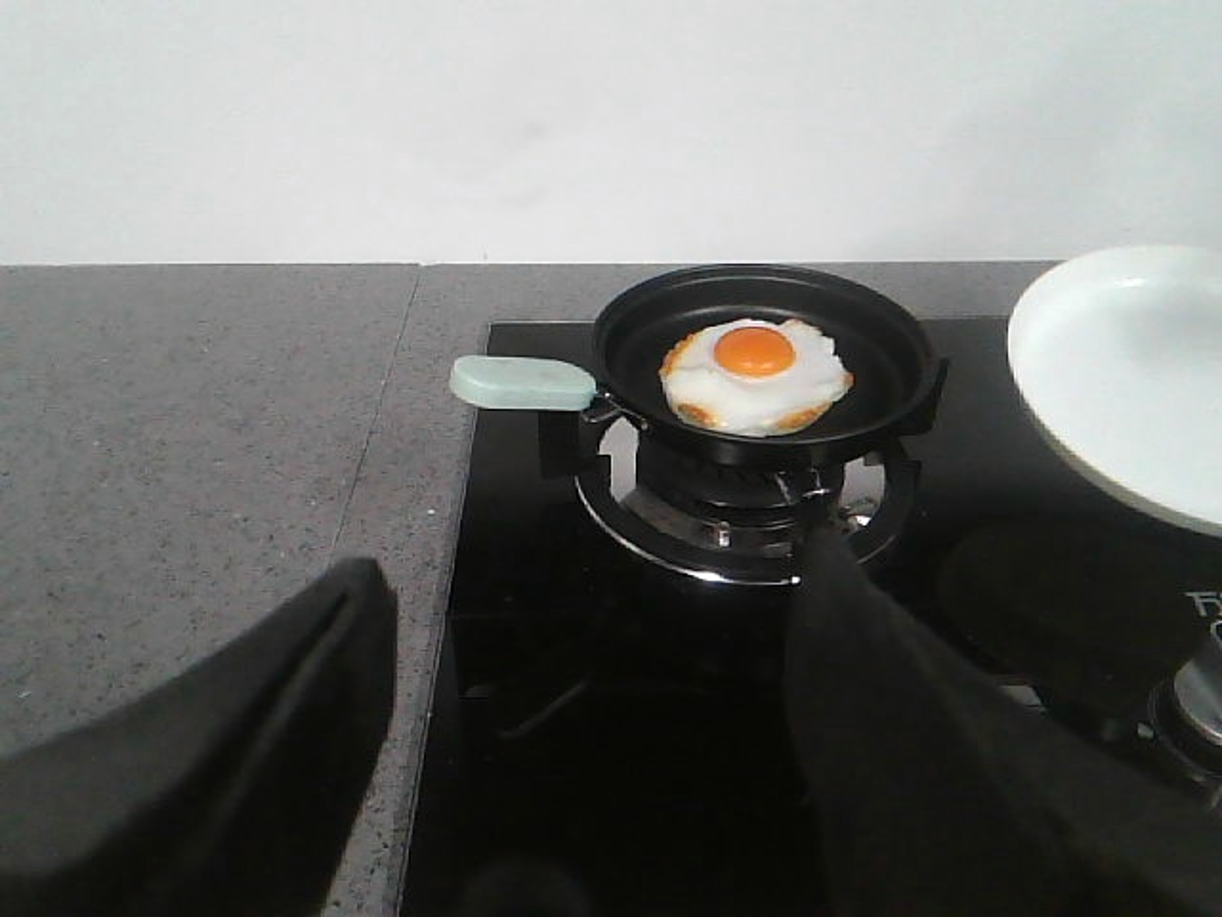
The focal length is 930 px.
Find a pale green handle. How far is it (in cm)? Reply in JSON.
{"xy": [516, 383], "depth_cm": 37.7}
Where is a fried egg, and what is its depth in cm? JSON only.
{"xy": [749, 377], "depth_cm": 45.2}
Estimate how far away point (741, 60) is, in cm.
63.5
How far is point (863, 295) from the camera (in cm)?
49.0
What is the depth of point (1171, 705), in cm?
37.2
